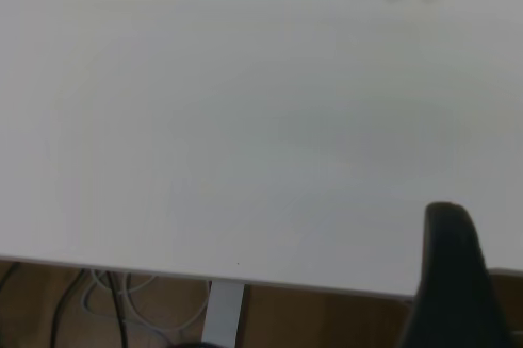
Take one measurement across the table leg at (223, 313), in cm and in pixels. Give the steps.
Real size ≈ 7.2 cm
Endpoints: (207, 310), (238, 316)
Size in the image = √((238 − 207)² + (316 − 310)²) = 32 px
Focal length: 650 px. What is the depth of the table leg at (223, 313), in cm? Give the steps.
Distance = focal length × real size / size in the image = 650 × 7.2 / 32 = 146.2 cm
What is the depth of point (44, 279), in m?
1.524
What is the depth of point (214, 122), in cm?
50.9
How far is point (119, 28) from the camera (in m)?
0.547
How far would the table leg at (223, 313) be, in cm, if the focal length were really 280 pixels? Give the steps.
Distance = focal length × real size / size in the image = 280 × 7.2 / 32 = 63.0 cm
